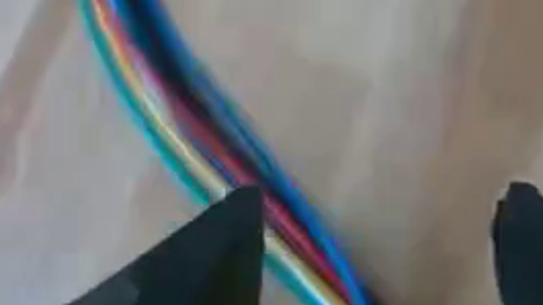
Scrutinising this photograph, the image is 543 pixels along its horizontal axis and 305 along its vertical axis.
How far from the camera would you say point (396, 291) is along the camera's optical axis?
15.6cm

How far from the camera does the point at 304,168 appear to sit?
162 mm

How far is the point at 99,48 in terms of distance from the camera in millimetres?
171

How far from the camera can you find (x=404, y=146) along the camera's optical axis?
0.161 metres

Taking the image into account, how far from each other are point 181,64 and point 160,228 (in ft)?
0.134

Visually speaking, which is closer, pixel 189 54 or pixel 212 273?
pixel 212 273

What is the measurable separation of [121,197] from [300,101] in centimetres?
4.9

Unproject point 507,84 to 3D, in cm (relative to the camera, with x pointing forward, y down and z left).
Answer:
(16.2, -1.7, -5.9)

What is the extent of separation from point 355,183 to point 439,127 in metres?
0.025

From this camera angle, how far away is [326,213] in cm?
16.0

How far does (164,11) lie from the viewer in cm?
17.1

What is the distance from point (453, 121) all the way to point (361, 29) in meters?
0.033

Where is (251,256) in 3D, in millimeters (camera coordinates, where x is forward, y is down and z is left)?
(91, 14, 3)

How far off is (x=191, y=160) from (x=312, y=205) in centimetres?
3.1

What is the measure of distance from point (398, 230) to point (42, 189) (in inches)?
3.41

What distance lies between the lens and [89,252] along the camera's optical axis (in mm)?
162

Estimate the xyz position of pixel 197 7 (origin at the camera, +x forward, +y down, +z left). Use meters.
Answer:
(0.171, -0.038, 0.019)

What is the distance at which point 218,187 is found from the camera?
0.162m

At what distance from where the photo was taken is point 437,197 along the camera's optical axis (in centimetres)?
15.9

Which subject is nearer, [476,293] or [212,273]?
[212,273]
